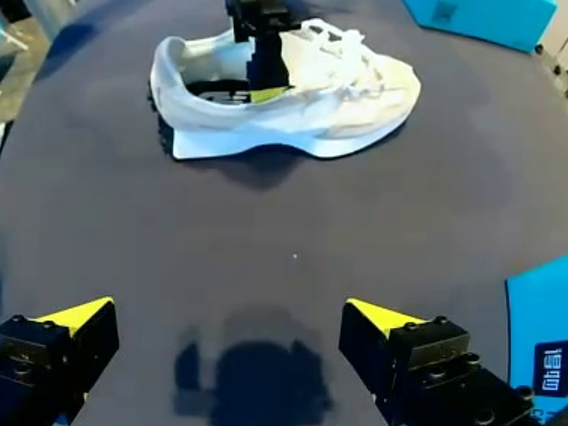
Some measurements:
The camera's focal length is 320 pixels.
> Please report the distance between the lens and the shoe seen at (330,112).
28.8 centimetres
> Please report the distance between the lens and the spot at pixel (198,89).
30.3 centimetres
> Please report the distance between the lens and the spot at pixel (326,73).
26.0 centimetres
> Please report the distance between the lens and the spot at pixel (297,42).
26.4 centimetres
